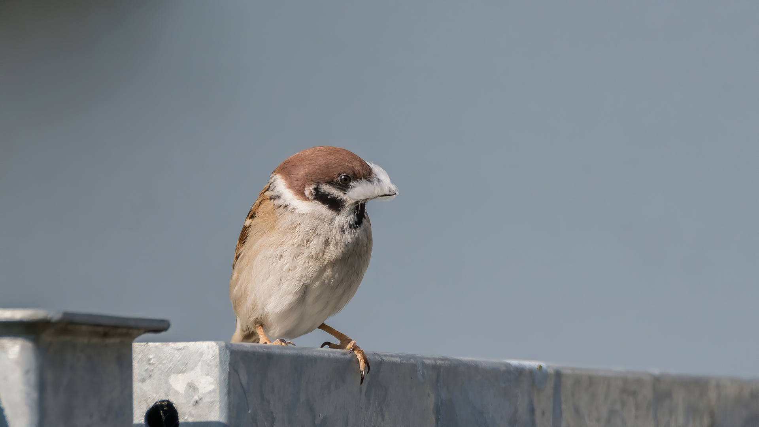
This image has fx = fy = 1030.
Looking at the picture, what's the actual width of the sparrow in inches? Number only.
1.5
